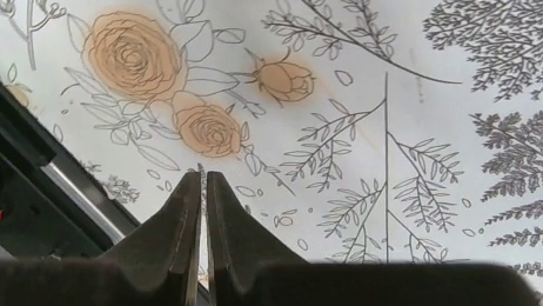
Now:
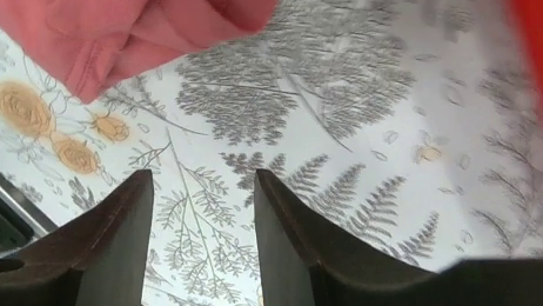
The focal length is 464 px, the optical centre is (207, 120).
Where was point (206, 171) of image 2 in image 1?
[433, 146]
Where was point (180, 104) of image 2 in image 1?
[428, 30]
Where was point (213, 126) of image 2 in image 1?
[477, 68]
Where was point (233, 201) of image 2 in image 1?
[463, 193]
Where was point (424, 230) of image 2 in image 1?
out of view
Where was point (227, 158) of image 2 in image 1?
[482, 122]
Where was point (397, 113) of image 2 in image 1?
out of view
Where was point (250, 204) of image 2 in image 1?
[494, 196]
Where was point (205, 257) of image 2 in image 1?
hidden
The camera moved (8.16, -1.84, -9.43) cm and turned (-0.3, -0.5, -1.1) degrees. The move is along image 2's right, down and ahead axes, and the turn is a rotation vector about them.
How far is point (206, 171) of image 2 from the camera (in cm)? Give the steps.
In image 1: (433, 146)
Lens distortion: small
With the camera's turn undone = (433, 146) rotated by (0.3, 0.5, 1.1) degrees = (437, 148)
Parallax in x = 437 - 206 = 231 px
Pixels from centre = 437 - 207 = 230 px
Depth = (focal length · move right - pixels from centre · move ahead) / parallax = (464 · 8.16 - 230 · (-9.43)) / 231 = (3786.24 - (-2168.9)) / 231 = 5955.14 / 231 = 25.8 cm
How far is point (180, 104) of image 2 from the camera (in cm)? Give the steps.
In image 1: (428, 30)
Lens distortion: small
With the camera's turn undone = (428, 30) rotated by (0.3, 0.5, 1.1) degrees = (435, 31)
Parallax in x = 435 - 180 = 255 px
Pixels from centre = 435 - 207 = 228 px
Depth = (focal length · move right - pixels from centre · move ahead) / parallax = (464 · 8.16 - 228 · (-9.43)) / 255 = (3786.24 - (-2150.04)) / 255 = 5936.28 / 255 = 23.3 cm
